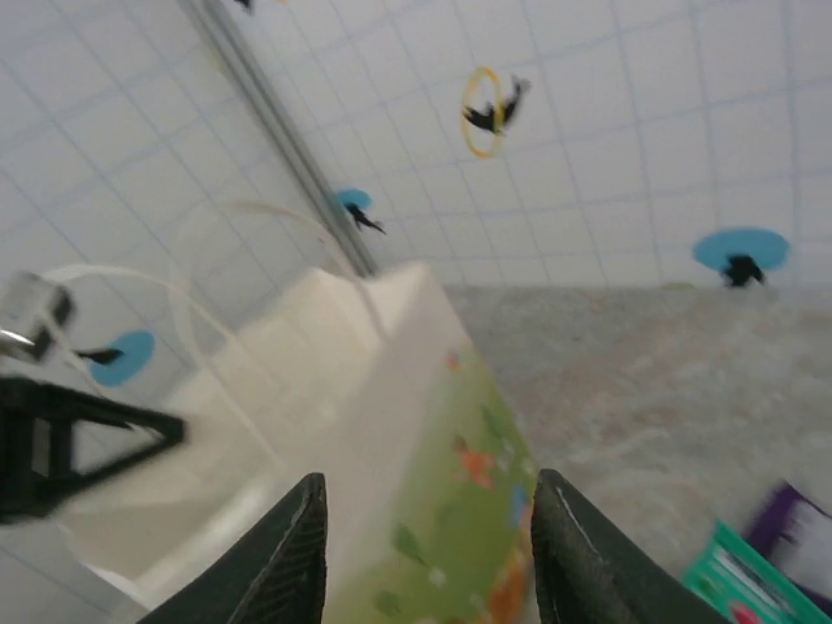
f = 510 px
Q: How far is it, along the gripper's heading, from the fingertips to the green packet seen at [732, 577]?
A) 18.8 centimetres
B) 13.3 centimetres
C) 9.4 centimetres
D) 6.6 centimetres
A: B
Q: Next target the purple packet seen at [789, 532]: what gripper-frame move gets the fingertips there?
A) 23.6 centimetres left / 20.0 centimetres down / 16.5 centimetres forward
B) 23.6 centimetres right / 20.0 centimetres up / 16.5 centimetres forward
C) 23.6 centimetres left / 20.0 centimetres up / 16.5 centimetres forward
D) 23.6 centimetres right / 20.0 centimetres down / 16.5 centimetres forward
A: D
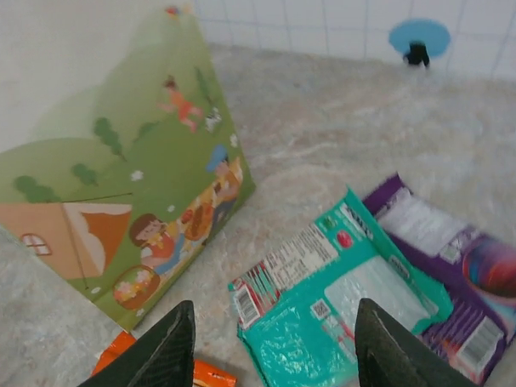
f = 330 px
Q: How far is it, along the gripper's heading, from the fingertips to the teal packet seen at [295, 301]?
A) 13.5 centimetres
B) 28.8 centimetres
A: A
